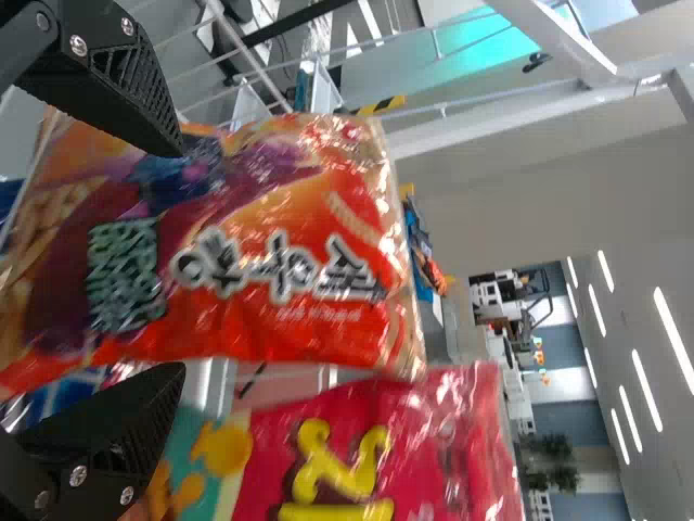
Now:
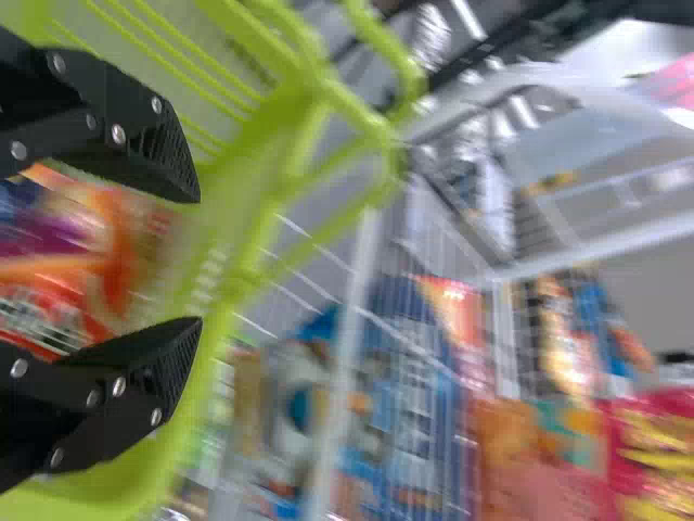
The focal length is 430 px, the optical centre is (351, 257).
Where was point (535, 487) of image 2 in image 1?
out of view
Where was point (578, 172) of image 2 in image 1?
[411, 97]
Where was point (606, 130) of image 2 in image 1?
[441, 58]
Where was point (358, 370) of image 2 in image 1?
out of view
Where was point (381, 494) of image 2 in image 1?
out of view
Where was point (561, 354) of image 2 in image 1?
hidden
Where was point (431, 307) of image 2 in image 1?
hidden
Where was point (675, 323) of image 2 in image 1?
[475, 253]
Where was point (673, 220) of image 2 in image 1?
[438, 125]
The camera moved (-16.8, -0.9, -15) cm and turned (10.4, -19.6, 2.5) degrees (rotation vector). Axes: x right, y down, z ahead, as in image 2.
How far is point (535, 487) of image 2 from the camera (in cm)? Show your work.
Same point in image 1: out of view, so can't triangulate
Depth by eye ≈ 31.4 cm
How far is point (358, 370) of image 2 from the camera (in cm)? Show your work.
Same point in image 1: out of view, so can't triangulate
Depth by eye ≈ 44.6 cm
